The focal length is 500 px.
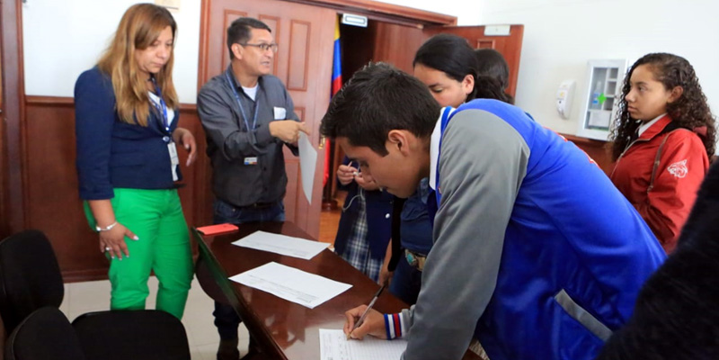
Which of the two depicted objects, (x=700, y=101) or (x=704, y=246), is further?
(x=700, y=101)

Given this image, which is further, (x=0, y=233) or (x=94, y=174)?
(x=0, y=233)

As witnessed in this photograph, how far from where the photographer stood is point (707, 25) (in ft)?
8.71

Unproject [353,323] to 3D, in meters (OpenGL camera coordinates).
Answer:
(-0.01, -0.33, -1.17)

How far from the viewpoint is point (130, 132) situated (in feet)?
6.23

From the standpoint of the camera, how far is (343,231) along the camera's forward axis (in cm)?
209

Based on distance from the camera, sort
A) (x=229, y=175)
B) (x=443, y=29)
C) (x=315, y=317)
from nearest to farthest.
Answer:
(x=315, y=317) → (x=229, y=175) → (x=443, y=29)

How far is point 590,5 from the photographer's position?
10.8 ft

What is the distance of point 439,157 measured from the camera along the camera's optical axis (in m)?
0.94

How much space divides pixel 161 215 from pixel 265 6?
6.54ft

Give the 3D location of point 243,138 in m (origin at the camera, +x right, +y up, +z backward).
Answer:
(-0.49, 0.18, -2.12)

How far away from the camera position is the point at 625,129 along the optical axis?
224cm

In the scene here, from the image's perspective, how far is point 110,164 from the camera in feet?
6.13

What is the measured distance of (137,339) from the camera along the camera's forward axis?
1638mm

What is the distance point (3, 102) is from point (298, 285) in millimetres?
2279

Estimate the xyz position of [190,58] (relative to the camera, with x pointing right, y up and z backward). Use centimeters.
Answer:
(-109, 79, -324)

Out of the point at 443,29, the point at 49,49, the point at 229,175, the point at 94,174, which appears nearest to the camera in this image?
the point at 94,174

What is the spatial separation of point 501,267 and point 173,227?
1.55 m

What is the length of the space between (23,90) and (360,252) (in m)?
2.16

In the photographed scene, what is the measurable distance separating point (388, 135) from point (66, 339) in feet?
2.85

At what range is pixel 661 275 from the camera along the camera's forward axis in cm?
33

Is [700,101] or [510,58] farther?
[510,58]

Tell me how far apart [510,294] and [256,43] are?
5.75ft
